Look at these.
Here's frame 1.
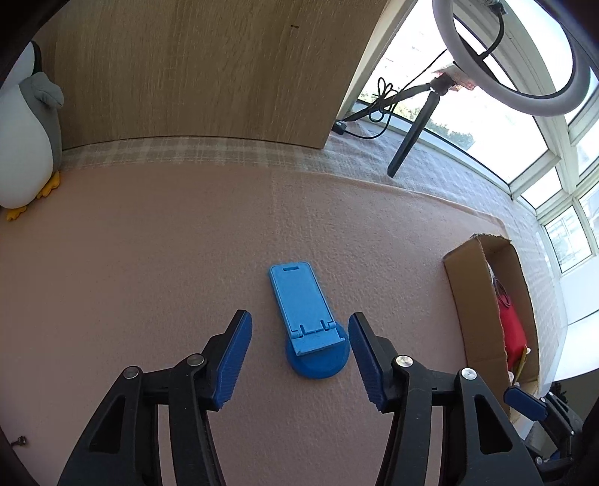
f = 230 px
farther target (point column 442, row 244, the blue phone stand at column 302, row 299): point column 442, row 244
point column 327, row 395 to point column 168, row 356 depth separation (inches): 0.9
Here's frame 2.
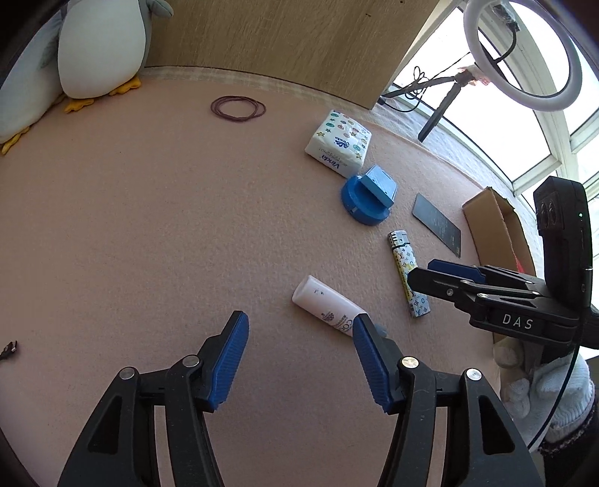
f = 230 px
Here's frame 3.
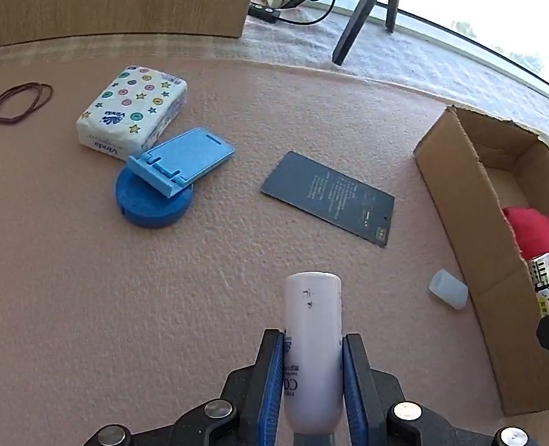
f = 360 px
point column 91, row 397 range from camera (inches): 5.9
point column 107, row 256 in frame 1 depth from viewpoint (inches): 5.8
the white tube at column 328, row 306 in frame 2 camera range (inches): 5.6
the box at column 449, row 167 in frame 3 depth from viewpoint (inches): 10.4
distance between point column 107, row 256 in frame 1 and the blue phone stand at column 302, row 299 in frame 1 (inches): 6.9
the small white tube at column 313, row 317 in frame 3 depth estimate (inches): 4.3
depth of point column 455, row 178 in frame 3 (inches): 10.2
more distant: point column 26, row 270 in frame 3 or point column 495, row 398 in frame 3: point column 495, row 398 in frame 3
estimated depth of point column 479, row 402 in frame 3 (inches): 7.8
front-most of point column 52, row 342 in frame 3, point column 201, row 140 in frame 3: point column 52, row 342 in frame 3
